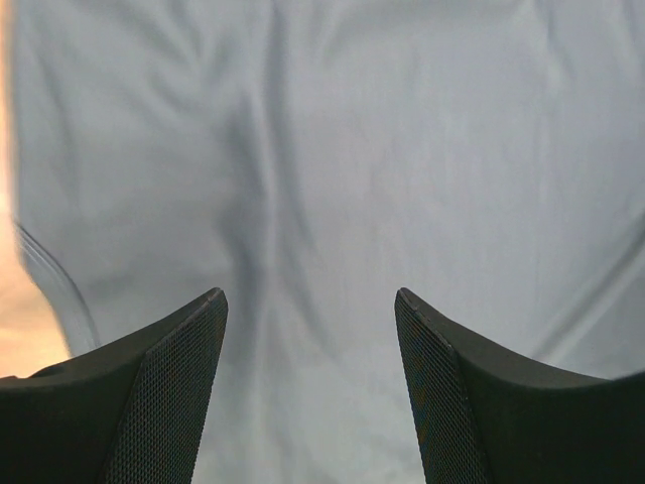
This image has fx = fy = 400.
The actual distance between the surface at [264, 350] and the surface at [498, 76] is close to 22.9 centimeters.
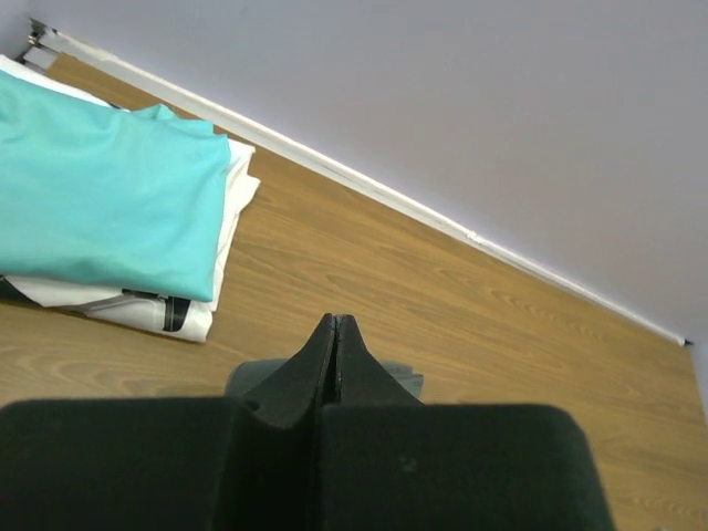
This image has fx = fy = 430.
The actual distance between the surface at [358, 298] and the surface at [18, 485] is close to 49.0 centimeters.
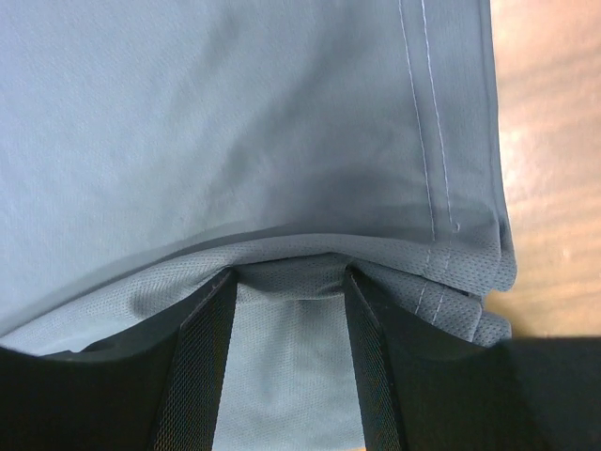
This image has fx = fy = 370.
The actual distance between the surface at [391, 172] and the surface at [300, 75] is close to 4.5 centimeters.
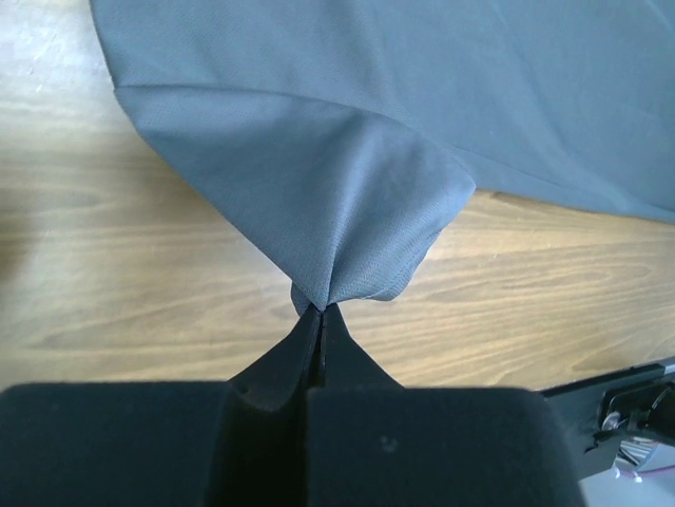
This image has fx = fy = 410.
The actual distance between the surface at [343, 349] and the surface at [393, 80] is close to 18.7 centimeters.
